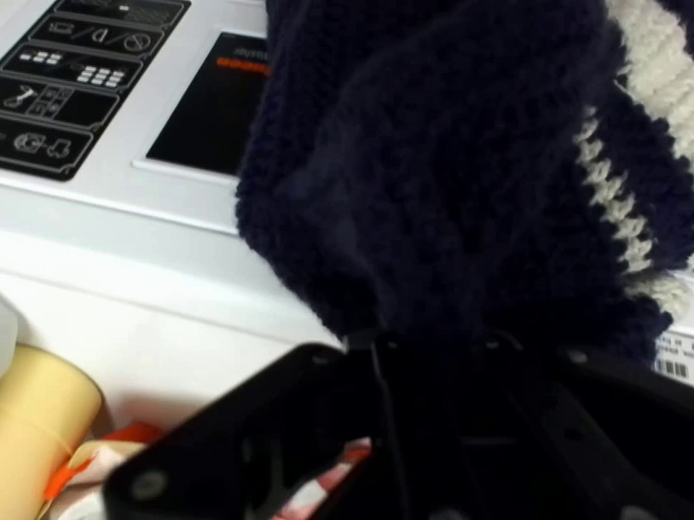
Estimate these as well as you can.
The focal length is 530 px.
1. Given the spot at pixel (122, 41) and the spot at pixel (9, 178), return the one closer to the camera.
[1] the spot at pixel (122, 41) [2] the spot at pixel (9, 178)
2
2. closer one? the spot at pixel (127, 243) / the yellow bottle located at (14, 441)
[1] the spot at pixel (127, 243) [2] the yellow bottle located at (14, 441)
1
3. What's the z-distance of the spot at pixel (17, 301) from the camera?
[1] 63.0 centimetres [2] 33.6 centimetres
2
